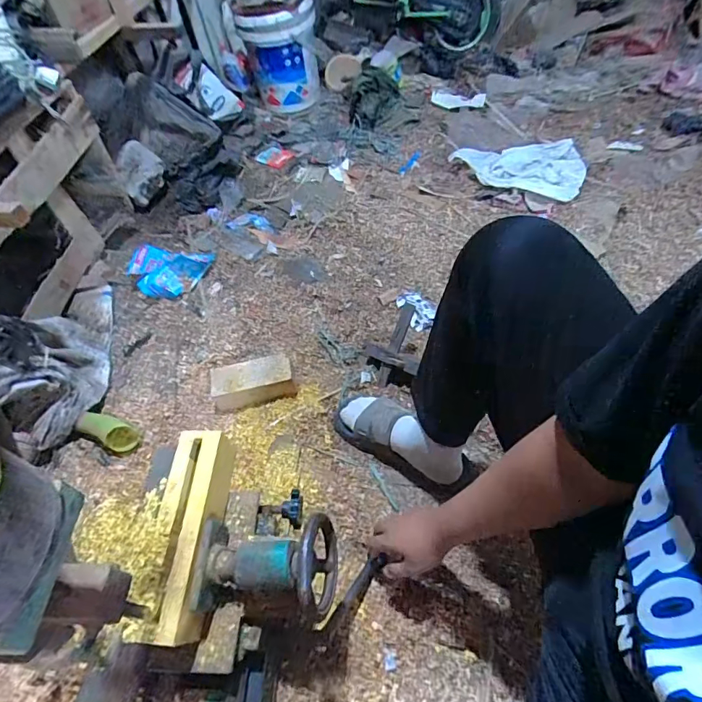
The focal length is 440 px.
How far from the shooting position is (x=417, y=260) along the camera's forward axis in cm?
124.7

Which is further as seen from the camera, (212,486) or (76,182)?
(76,182)

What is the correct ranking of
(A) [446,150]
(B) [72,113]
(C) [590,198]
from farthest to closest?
(A) [446,150], (C) [590,198], (B) [72,113]

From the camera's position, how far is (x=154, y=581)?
1.696 feet

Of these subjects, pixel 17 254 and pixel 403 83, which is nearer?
pixel 17 254

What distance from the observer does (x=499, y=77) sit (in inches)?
72.44

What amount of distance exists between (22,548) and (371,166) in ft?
5.090

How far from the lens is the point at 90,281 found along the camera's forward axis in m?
1.171

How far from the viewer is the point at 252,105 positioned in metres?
1.783

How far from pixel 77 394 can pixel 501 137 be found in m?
1.570

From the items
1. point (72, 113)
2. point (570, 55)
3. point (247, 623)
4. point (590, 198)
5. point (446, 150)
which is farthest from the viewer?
point (570, 55)

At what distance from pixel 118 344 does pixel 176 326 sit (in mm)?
145

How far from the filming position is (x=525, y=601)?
0.718 m

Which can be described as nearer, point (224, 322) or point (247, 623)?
point (247, 623)

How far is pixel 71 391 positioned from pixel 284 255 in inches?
26.09

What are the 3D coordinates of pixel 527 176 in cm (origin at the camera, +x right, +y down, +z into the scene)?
(56.9, -56.2, 141.7)

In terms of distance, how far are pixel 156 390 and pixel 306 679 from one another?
2.061 feet

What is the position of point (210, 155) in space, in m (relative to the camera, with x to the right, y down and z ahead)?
(-0.508, -0.706, 1.589)

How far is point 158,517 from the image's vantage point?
557 millimetres

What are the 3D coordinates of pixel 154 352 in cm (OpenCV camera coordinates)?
(-46.9, 0.3, 105.2)

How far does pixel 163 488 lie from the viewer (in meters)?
0.582

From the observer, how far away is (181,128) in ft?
5.265

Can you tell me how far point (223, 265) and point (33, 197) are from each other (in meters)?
0.464
